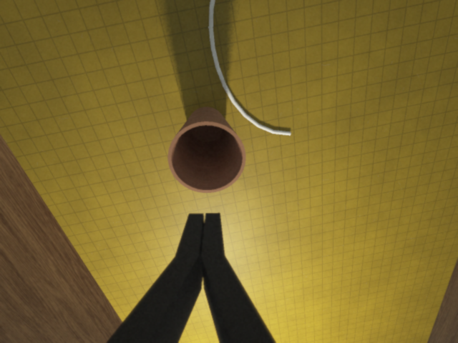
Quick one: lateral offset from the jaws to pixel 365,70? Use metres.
Just about 0.184 metres to the right.

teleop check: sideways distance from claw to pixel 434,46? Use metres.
About 0.264 metres to the right.

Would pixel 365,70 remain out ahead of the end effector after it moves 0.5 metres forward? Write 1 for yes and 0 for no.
0

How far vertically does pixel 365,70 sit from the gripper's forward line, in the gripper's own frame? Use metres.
About 0.061 metres up.

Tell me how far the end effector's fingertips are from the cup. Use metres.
I'd put it at 0.169 metres.

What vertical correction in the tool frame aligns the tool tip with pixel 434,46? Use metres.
Jog 0.088 metres up.

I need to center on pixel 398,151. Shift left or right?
That's right.

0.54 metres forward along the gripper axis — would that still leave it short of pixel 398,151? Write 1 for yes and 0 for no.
0

